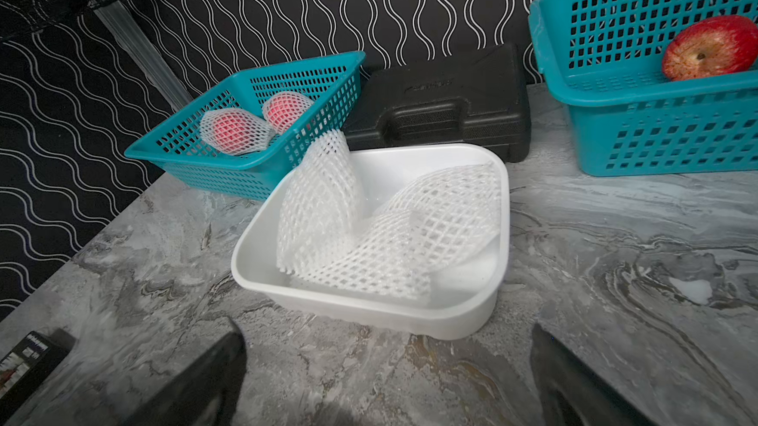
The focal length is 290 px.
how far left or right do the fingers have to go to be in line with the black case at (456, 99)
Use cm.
8 cm right

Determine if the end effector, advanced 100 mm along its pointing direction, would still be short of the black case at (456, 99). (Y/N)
Y

